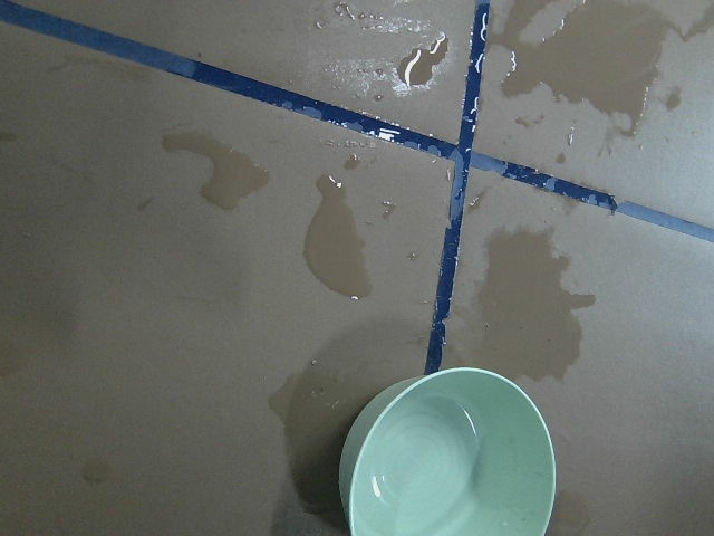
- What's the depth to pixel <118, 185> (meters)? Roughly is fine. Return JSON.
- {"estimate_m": 0.24}
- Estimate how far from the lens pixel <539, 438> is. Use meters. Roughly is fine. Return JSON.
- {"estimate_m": 0.28}
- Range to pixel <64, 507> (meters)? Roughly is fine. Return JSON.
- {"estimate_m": 0.23}
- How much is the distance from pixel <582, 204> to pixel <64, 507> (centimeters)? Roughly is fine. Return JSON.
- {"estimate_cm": 34}
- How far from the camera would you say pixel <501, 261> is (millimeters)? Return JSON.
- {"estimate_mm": 323}
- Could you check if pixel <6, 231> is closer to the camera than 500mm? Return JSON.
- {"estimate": true}
